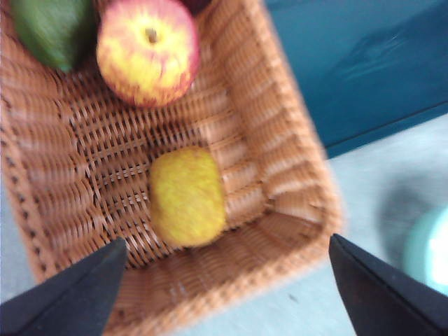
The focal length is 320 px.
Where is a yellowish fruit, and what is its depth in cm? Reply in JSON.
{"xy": [187, 198], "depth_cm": 21.1}
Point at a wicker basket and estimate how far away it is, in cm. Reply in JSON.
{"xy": [280, 176], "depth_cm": 25.1}
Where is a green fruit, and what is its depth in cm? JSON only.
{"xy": [49, 29], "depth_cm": 21.3}
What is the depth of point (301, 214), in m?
0.24
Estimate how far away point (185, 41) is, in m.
0.21
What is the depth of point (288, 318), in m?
0.27
